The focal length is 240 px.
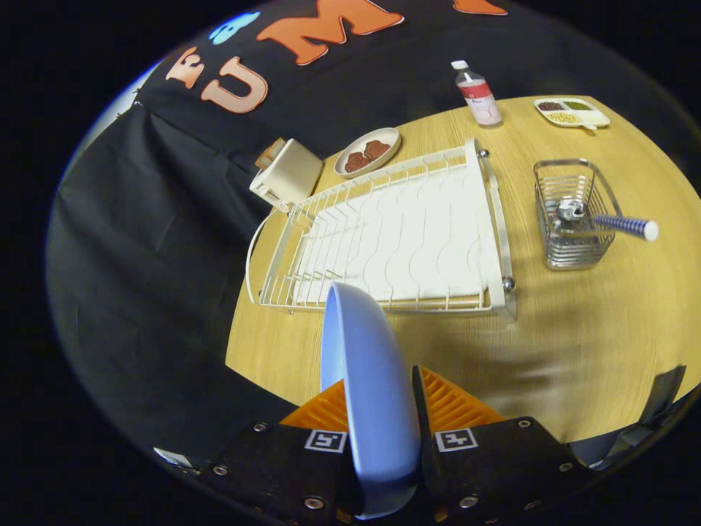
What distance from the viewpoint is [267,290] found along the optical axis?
1.379 feet

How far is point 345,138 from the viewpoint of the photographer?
72.1cm

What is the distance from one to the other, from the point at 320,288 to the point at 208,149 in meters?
0.965

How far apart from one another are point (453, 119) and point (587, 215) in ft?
1.405

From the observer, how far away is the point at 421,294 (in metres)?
0.297

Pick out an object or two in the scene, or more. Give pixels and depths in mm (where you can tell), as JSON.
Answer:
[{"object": "tabletop", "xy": [610, 329]}, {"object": "dish rack", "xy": [383, 233], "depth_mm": 386}, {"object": "basket", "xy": [573, 216], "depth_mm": 179}, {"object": "toaster", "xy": [286, 174], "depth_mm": 569}, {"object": "spoon", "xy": [602, 221]}, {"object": "upright plate", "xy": [369, 395], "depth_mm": 76}]

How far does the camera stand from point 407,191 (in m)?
0.388

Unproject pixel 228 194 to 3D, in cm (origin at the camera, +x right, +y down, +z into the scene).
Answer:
(-56.2, -34.9, 93.7)

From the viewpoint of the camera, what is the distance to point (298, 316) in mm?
448

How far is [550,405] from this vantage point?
129 mm

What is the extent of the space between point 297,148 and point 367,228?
0.414 m

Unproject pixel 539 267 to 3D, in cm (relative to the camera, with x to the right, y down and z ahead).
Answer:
(20.5, 0.4, 20.3)

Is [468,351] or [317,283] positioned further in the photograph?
[317,283]

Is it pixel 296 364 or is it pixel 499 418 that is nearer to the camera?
pixel 499 418

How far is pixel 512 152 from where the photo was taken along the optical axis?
291 millimetres

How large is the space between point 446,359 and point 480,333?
5.3 centimetres

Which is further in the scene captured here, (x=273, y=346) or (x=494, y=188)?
(x=273, y=346)

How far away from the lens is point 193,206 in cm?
85.4
